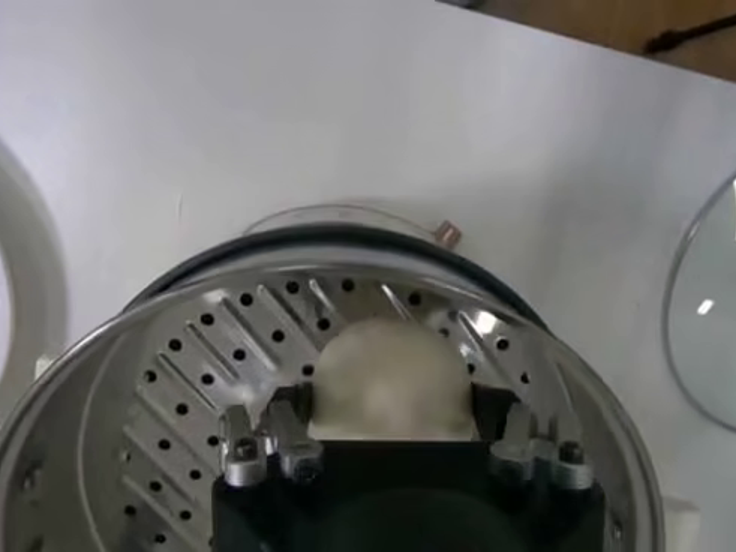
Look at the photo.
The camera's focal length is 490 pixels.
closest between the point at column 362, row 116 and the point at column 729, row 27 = The point at column 362, row 116.
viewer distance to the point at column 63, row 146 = 36.2 centimeters.
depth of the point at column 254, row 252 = 19.4 centimeters.
